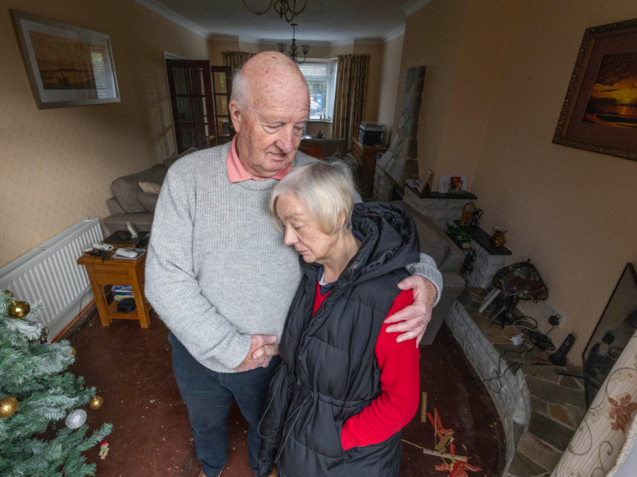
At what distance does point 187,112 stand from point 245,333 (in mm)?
4723

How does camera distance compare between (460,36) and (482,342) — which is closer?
(482,342)

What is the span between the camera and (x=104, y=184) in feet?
9.37

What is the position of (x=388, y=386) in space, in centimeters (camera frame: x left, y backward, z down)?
(-17, -83, 38)

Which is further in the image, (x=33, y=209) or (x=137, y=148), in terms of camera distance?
(x=137, y=148)

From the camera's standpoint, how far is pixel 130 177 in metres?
3.05

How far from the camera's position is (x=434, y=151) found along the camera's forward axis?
10.3 ft

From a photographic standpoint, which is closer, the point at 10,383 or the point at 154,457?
the point at 10,383

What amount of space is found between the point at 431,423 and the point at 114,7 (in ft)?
14.5

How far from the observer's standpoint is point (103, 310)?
7.67ft

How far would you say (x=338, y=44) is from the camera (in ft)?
23.2

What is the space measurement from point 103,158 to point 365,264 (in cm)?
301

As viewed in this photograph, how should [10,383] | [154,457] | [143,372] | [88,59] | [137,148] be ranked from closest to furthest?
[10,383] < [154,457] < [143,372] < [88,59] < [137,148]

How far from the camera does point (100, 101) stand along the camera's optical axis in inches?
108

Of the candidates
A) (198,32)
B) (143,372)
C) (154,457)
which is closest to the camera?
(154,457)

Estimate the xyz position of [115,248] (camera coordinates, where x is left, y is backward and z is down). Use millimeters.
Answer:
(1508, -2333, 75)

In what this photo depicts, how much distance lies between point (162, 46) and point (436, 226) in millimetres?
4311

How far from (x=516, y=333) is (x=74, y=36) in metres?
3.90

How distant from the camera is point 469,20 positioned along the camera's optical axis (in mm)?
2615

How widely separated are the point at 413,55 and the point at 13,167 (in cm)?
385

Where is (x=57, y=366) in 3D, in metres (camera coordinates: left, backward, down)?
(1.01, -1.21, 0.50)

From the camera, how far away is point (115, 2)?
10.2ft

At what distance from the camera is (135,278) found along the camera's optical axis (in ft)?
7.28
